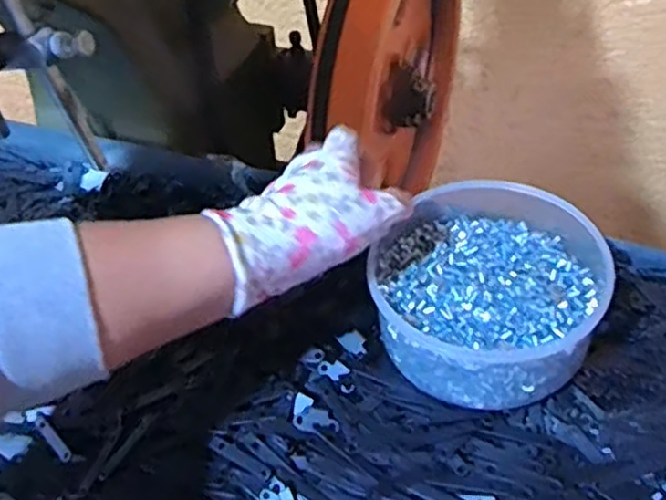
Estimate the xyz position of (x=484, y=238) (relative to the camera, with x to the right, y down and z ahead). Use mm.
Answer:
(104, -8, 488)

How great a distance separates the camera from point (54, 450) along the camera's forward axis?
0.463m

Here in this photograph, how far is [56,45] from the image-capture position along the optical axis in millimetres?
432

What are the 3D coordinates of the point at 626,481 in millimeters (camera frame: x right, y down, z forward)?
(171, 135, 416)

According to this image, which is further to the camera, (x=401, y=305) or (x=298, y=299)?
(x=298, y=299)

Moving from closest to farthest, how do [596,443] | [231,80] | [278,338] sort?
1. [596,443]
2. [278,338]
3. [231,80]

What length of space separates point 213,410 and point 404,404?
0.124 metres

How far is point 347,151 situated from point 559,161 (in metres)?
1.048

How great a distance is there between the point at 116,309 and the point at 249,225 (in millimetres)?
83

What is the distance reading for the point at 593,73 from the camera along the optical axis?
4.056ft

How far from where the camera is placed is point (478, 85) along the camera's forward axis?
1.303 meters

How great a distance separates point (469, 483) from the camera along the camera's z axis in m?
0.422

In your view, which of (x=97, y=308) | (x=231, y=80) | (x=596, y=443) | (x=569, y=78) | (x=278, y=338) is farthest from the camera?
(x=569, y=78)

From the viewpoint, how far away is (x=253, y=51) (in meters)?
0.752

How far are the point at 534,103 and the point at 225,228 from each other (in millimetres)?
1058

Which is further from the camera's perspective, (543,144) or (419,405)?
(543,144)

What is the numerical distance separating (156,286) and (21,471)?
0.213m

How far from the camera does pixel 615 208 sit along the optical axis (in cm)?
142.4

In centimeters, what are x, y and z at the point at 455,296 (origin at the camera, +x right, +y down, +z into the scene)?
(7.7, 2.9, 44.6)

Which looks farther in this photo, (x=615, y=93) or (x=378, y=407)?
(x=615, y=93)

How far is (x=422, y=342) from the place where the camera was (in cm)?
42.9

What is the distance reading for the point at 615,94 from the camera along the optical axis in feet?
4.124

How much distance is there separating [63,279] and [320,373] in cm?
19.8
